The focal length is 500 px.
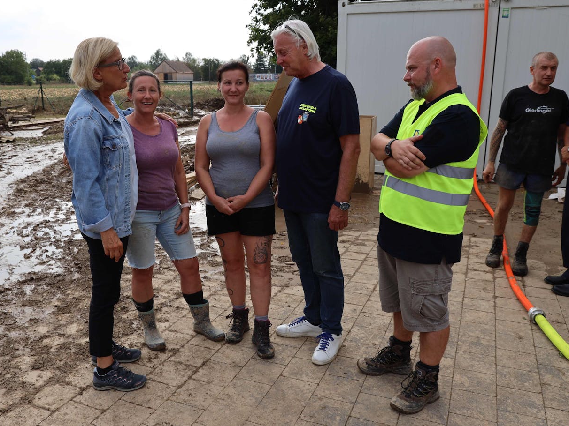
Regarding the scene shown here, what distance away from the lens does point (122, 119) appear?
2.82 meters

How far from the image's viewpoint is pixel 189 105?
80.5 feet

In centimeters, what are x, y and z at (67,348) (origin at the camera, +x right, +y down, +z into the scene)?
(-147, 92, 332)

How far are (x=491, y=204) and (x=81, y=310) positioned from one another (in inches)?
234

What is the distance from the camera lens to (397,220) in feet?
8.60

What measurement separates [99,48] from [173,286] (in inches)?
94.9

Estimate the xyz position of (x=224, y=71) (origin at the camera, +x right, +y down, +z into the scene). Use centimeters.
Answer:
(-38, -89, 313)

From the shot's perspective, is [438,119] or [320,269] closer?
[438,119]

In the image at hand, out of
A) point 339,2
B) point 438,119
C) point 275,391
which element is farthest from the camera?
point 339,2

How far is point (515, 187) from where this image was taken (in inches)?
188

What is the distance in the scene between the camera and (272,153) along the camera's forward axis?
3.20 metres

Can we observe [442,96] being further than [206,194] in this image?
No

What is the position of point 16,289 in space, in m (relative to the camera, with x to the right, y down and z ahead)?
(-2.40, 0.69, 4.37)

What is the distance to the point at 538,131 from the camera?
4633mm

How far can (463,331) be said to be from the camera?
142 inches

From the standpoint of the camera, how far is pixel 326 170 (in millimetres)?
3050

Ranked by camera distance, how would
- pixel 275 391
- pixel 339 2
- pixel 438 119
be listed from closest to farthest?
pixel 438 119 < pixel 275 391 < pixel 339 2

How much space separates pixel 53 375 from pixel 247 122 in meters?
1.97

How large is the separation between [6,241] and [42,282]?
1.55m

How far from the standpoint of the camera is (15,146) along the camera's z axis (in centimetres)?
1248

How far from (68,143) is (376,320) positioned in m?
2.47

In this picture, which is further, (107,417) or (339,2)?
(339,2)

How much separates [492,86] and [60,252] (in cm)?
697
